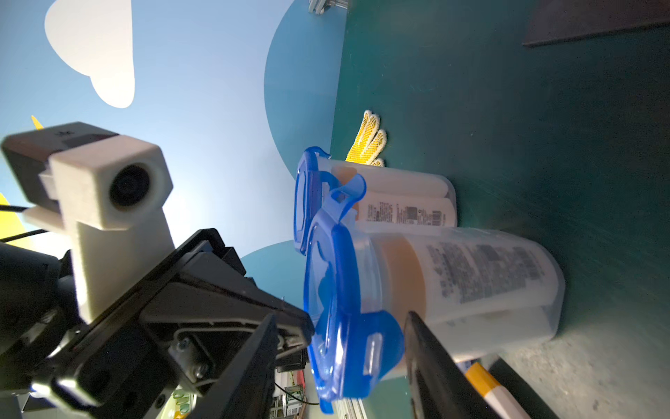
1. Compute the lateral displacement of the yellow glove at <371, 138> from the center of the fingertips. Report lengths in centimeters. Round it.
Maybe 6 centimeters right.
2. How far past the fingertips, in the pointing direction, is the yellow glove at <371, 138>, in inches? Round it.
Approximately 14 inches.
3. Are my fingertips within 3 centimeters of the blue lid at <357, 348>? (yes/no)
yes
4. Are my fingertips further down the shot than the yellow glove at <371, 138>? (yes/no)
Yes.
